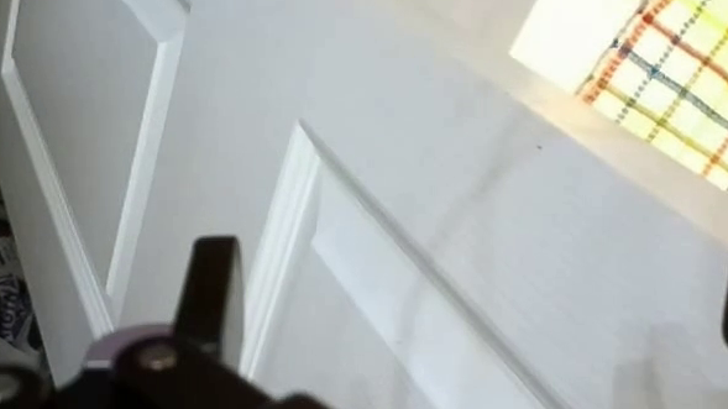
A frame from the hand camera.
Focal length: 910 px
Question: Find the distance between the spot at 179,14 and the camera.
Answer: 59.9 cm

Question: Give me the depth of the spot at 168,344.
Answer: 11.6 cm

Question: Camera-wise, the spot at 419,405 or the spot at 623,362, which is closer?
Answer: The spot at 623,362

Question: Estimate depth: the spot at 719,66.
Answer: 74.0 cm

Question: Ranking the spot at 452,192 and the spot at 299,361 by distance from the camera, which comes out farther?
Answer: The spot at 299,361

